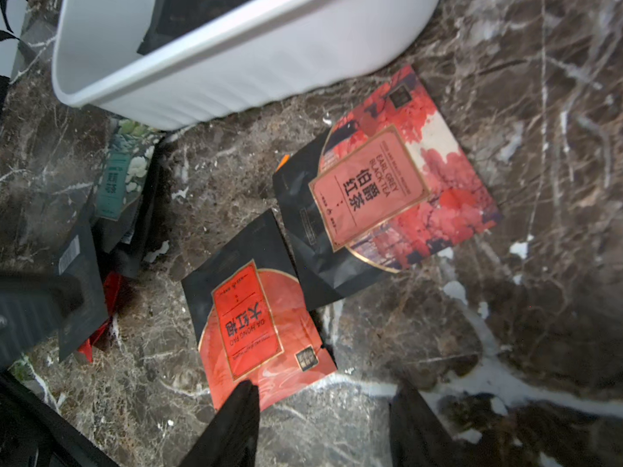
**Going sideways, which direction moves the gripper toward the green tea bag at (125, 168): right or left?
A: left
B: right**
A: left

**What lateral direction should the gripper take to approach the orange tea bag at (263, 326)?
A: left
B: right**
A: left

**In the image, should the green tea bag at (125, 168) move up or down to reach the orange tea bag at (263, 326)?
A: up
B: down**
B: down

